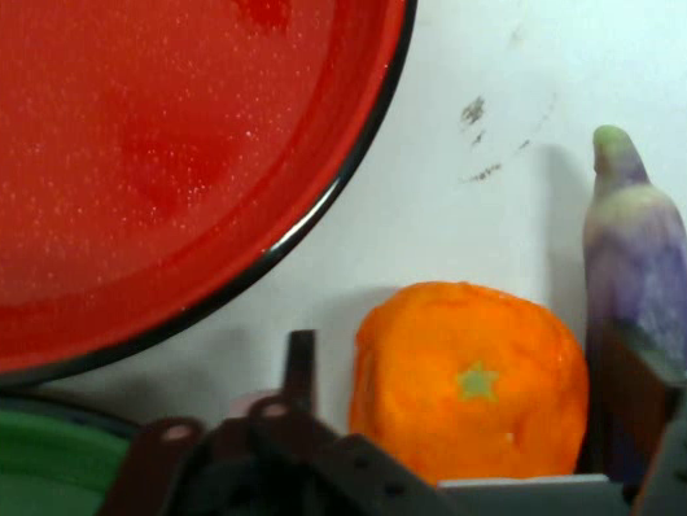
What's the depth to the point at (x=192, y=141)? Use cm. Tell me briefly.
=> The point at (x=192, y=141) is at a depth of 23.5 cm.
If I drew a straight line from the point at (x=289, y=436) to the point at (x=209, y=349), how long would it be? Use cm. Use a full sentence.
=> A straight line from the point at (x=289, y=436) to the point at (x=209, y=349) would be 9.9 cm long.
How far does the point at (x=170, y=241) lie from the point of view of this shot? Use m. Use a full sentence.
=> From where the picture was taken, the point at (x=170, y=241) is about 0.228 m away.
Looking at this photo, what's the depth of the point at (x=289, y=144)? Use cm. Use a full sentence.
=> The range from the camera to the point at (x=289, y=144) is 23.1 cm.
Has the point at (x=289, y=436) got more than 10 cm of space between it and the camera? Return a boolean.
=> true
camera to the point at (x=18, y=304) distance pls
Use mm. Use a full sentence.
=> The point at (x=18, y=304) appears at a camera distance of 224 mm.
